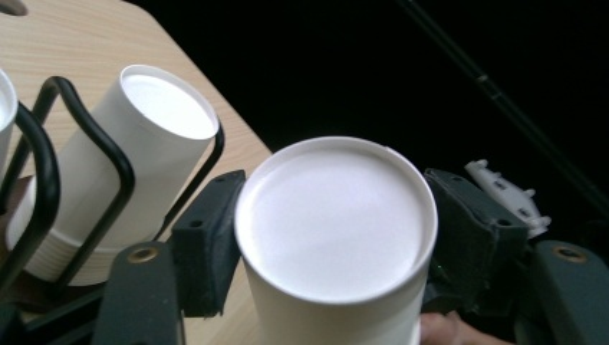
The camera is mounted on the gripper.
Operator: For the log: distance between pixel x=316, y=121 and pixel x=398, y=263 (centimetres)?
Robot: 103.1
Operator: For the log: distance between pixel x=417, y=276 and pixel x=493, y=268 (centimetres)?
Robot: 1.7
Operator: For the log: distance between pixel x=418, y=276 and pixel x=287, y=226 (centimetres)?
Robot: 3.5
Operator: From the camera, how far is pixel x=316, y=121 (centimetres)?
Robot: 108.6
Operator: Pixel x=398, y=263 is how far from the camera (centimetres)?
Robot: 7.5
